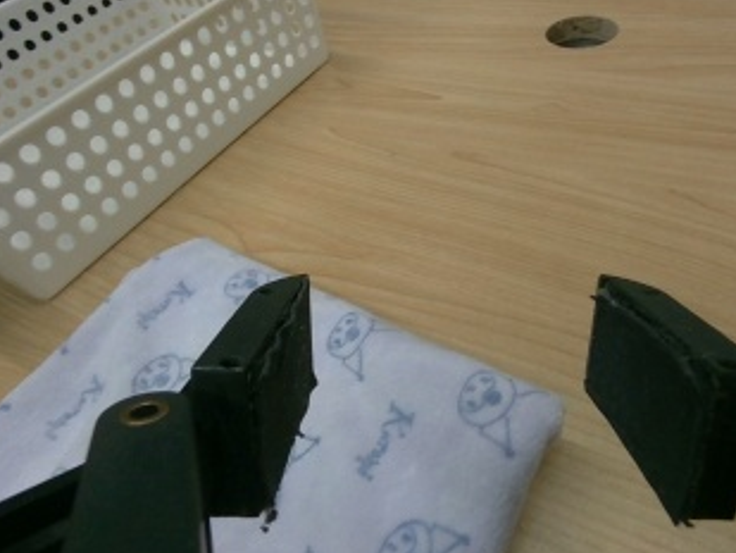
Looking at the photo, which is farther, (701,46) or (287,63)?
(287,63)

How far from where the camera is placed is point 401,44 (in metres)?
0.402

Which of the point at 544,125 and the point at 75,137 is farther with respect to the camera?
the point at 544,125

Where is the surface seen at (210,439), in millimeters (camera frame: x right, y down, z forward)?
(-21, 22, 72)

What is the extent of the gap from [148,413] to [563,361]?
0.164 m

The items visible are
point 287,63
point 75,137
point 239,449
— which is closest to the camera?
point 239,449

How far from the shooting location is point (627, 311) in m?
0.083

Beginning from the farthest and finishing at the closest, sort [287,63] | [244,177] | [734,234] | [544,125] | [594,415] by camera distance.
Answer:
[287,63], [244,177], [544,125], [734,234], [594,415]

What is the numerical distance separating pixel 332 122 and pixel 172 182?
4.22 inches

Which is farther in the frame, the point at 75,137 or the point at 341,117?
the point at 341,117

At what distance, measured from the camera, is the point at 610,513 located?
0.157m

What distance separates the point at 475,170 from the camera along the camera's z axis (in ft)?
0.924

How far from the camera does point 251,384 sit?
0.072m

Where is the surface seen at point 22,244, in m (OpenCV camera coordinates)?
(-0.170, -0.016, 0.268)

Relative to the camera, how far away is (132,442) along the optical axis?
2.46 inches

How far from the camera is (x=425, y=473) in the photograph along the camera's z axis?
6.00 inches

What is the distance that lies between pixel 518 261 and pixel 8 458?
0.213 meters

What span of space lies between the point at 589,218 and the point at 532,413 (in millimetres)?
127

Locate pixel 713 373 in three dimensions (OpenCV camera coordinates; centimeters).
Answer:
(4.5, 1.3, 6.4)

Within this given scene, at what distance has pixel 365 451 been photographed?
0.163 meters

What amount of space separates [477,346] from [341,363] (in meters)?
0.058

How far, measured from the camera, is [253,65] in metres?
0.348
